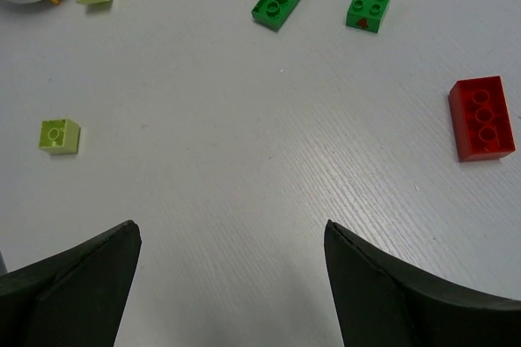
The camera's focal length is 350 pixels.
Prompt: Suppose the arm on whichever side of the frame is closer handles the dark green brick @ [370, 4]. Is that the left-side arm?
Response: no

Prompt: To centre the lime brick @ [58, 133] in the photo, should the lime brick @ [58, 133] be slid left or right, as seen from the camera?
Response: right

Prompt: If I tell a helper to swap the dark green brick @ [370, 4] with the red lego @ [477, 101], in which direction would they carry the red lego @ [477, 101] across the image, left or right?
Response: left

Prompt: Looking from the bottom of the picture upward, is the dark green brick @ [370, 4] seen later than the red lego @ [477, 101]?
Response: yes

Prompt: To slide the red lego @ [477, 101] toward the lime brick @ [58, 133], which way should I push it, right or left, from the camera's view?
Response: left

